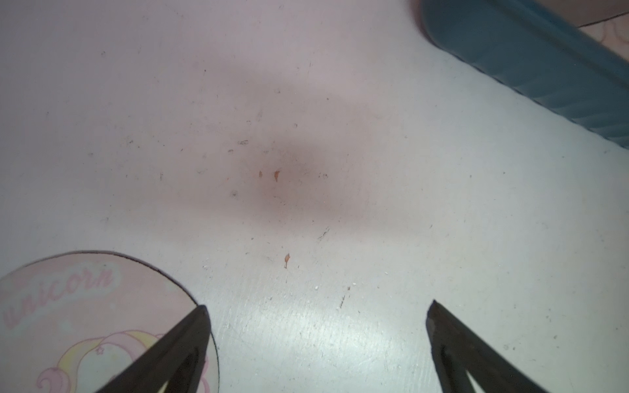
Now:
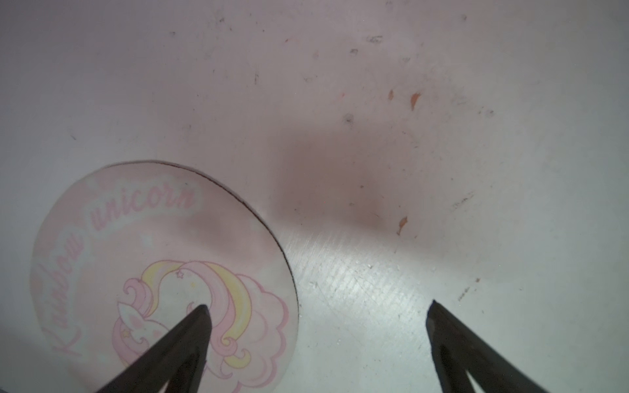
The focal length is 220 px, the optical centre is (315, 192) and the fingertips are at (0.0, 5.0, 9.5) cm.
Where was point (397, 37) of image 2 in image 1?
[258, 140]
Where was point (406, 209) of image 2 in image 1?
[287, 248]
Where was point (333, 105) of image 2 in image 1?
[222, 186]
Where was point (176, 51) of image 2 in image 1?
[94, 166]
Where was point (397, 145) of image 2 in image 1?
[271, 205]
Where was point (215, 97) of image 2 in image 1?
[128, 194]
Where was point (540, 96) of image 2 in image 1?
[351, 162]
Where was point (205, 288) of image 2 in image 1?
[126, 357]
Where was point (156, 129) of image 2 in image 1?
[75, 225]
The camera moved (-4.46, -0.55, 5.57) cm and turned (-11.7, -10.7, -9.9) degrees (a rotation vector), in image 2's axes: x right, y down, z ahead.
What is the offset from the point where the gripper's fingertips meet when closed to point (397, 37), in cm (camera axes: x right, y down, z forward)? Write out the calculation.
In image 1: (258, 140)
Lens distortion: small
Without the rotation = (258, 140) rotated by (11.7, 10.7, 9.9) degrees = (312, 86)
Parallax in x = 312 − 397 = -85 px
Pixels from centre = 312 − 315 = -3 px
Depth = (focal length × move right − pixels from centre × move ahead) / parallax = (220 × (-4.46) − (-3) × 5.57) / (-85) = (-981.2 − (-16.71)) / (-85) = -964.49 / (-85) = 11.3 cm
Right of the camera ≈ 4.2 cm
Down from the camera ≈ -7.5 cm
From the fingertips = (right, down, depth) − fingertips = (4.2, -7.5, 11.3) − (0.0, 5.0, 9.5) = (4.2, -12.5, 1.8) cm
Between the fingers? no
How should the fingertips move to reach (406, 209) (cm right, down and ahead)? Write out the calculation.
In image 1: (287, 248)
Lens distortion: small
Without the rotation = (287, 248) rotated by (11.7, 10.7, 9.9) degrees = (323, 200)
Parallax in x = 323 − 406 = -83 px
Pixels from centre = 323 − 315 = 8 px
Depth = (focal length × move right − pixels from centre × move ahead) / parallax = (220 × (-4.46) − 8 × 5.57) / (-83) = (-981.2 − 44.56) / (-83) = -1025.76 / (-83) = 12.4 cm
Right of the camera = (x − centre x) × depth / focal length = (406 − 315) × 12.4 / 220 = 5.1 cm
Down from the camera = (y − centre y) × depth / focal length = (209 − 192) × 12.4 / 220 = 1.0 cm
From the fingertips = (right, down, depth) − fingertips = (5.1, 1.0, 12.4) − (0.0, 5.0, 9.5) = (5.1, -4.0, 2.9) cm
Between the fingers? no
